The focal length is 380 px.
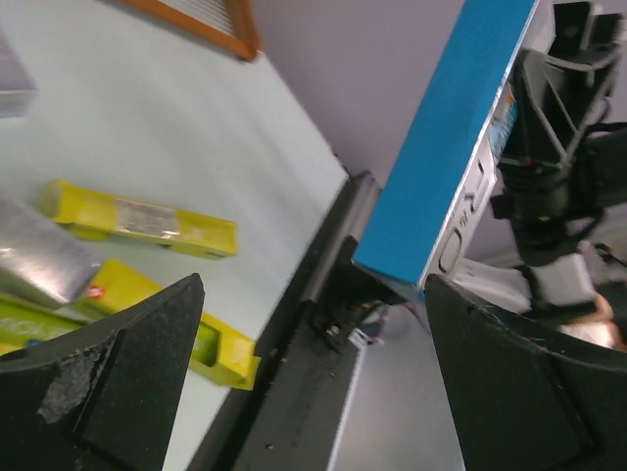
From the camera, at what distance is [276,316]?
18.18 inches

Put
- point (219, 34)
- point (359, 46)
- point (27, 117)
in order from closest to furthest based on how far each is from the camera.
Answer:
point (27, 117), point (219, 34), point (359, 46)

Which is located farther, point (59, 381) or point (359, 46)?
point (359, 46)

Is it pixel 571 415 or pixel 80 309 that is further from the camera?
pixel 80 309

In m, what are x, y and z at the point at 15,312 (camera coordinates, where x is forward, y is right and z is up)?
(0.248, -0.198, -0.048)

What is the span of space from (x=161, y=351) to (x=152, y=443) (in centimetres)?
2.4

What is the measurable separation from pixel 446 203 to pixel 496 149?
0.061m

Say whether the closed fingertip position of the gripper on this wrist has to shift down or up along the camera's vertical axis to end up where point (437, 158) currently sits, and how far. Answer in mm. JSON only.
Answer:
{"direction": "up", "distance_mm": 59}

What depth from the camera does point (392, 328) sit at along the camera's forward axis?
0.656 metres

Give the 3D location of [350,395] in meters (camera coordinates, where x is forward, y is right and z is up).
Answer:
(0.507, 0.044, -0.209)

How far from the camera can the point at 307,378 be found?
17.96 inches

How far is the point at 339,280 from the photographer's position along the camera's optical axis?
0.556 m

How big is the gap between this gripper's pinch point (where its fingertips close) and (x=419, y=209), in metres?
0.075

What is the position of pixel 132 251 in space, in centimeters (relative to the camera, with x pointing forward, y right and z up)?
(34.5, -16.7, -1.2)

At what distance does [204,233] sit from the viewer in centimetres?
37.0

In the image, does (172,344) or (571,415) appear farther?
(172,344)

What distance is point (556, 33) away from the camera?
0.310 metres

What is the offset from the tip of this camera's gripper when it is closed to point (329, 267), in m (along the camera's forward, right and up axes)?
(0.415, 0.021, -0.025)

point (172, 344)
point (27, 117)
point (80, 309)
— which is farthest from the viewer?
point (27, 117)

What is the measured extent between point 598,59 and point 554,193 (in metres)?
0.111

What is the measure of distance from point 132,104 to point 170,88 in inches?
2.55

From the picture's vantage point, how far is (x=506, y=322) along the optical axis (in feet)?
0.314

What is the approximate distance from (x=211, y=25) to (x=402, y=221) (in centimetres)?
49.9

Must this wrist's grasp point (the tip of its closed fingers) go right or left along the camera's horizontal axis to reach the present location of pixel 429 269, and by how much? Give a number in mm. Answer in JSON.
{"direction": "right", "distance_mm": 56}

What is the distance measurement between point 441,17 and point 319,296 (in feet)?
1.571

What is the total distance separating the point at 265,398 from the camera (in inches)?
15.86

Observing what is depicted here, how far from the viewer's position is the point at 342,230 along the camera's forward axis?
2.092ft
